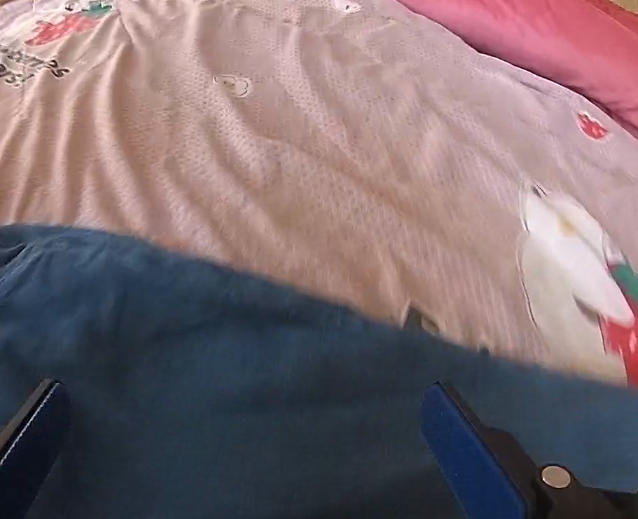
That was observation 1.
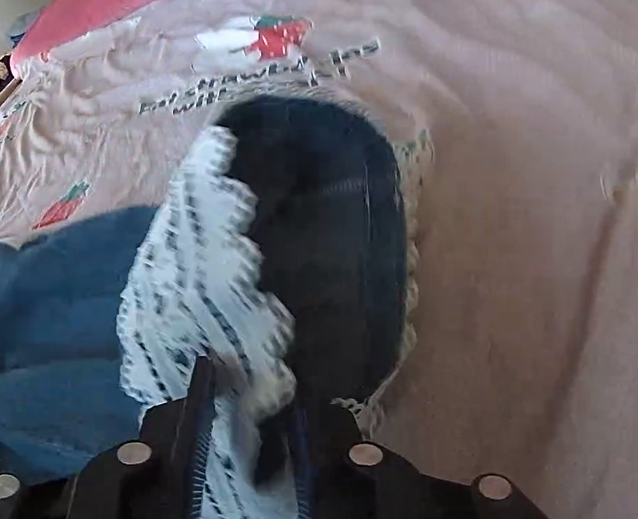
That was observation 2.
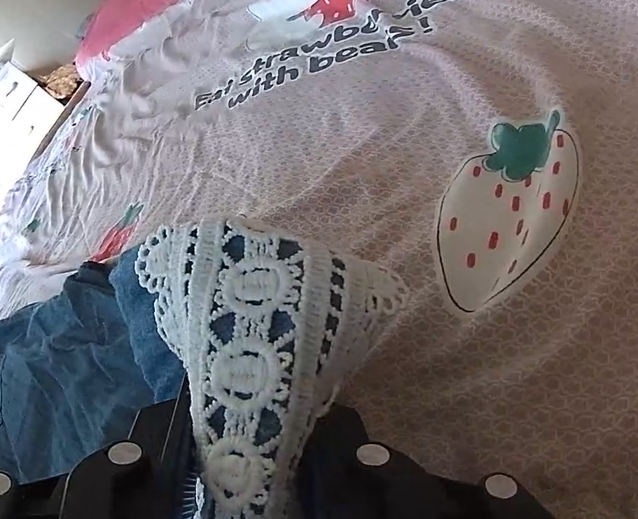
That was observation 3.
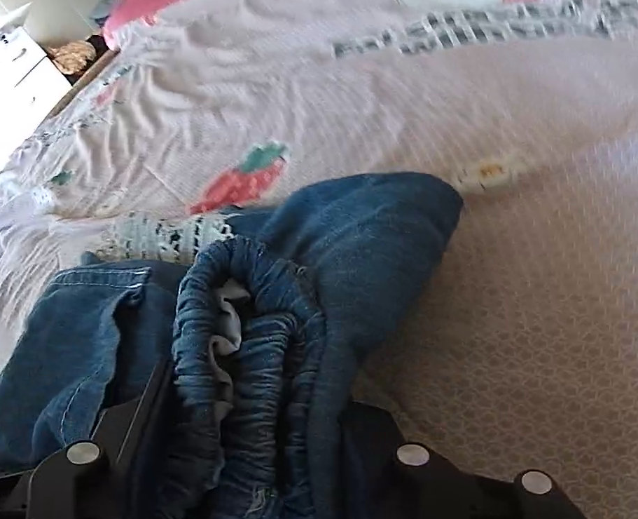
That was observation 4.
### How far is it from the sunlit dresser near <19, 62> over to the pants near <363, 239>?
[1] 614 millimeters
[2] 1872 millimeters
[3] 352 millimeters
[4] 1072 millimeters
2

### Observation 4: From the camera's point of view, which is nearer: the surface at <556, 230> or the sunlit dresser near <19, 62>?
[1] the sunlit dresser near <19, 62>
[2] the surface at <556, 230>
2

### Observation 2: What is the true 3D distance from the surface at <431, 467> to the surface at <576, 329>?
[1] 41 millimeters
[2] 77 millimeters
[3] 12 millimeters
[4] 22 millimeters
2

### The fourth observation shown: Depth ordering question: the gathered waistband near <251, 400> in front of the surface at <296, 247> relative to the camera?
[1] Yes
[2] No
1

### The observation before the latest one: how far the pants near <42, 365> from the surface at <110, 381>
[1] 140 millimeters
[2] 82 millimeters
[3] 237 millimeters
2

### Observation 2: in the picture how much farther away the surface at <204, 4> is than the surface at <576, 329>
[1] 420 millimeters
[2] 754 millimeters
1

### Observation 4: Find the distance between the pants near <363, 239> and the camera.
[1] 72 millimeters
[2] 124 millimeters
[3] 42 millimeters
2

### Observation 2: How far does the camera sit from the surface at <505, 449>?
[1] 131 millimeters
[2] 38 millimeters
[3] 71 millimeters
1

